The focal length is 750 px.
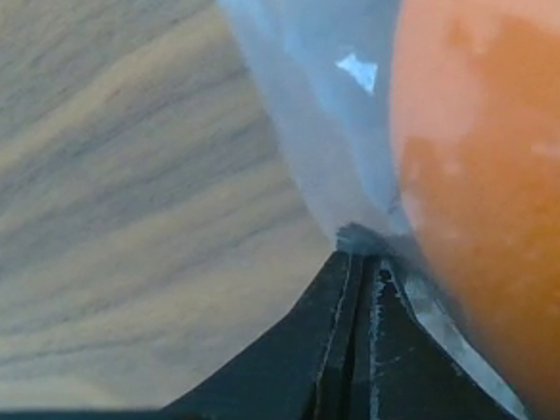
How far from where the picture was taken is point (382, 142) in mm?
129

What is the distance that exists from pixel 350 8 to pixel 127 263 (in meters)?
0.088

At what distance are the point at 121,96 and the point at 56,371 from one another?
109 millimetres

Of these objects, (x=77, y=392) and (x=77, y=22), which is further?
(x=77, y=392)

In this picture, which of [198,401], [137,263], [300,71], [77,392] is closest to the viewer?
[198,401]

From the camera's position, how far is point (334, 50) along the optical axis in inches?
4.73

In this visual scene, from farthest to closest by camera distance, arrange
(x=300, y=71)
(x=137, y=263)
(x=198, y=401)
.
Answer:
(x=137, y=263)
(x=300, y=71)
(x=198, y=401)

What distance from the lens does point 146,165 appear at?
153 mm

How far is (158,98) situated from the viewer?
14.0 cm

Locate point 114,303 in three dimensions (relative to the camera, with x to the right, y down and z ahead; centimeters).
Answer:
(-3.9, 2.2, 19.0)

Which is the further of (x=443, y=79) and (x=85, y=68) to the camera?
(x=85, y=68)

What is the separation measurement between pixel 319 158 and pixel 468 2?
5.6 cm

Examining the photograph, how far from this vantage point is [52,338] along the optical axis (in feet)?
0.695

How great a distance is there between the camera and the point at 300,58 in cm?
12.3

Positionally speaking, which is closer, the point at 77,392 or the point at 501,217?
the point at 501,217

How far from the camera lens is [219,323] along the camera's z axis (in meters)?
0.181

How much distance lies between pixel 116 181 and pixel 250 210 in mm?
29

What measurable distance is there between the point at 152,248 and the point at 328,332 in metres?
0.077

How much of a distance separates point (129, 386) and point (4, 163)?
7.6 centimetres

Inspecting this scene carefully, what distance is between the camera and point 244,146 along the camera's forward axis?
141mm

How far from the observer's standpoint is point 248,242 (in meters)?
0.158

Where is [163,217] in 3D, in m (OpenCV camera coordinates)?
(-0.023, 0.001, 0.162)

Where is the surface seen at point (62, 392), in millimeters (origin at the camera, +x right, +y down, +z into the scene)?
(-61, 51, 231)
